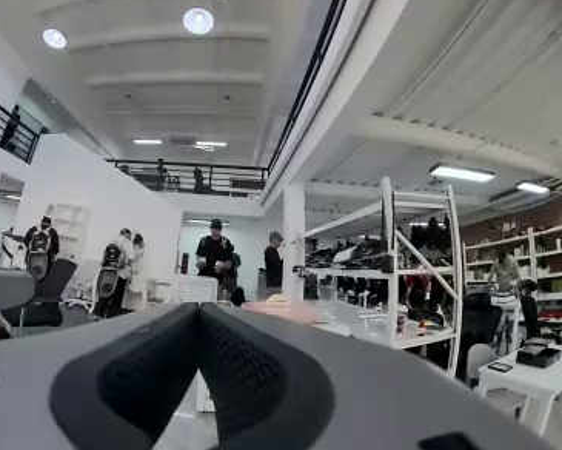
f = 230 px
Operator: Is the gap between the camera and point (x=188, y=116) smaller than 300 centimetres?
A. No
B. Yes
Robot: A.
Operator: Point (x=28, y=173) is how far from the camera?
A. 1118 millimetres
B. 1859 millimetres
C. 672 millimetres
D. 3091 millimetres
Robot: D.
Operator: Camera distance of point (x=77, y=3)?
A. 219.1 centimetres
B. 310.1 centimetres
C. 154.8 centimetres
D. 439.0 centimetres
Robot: A.
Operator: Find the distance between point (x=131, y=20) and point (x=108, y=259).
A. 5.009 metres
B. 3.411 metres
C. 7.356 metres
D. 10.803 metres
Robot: A.
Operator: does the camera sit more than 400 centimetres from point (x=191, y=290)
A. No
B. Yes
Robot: A.
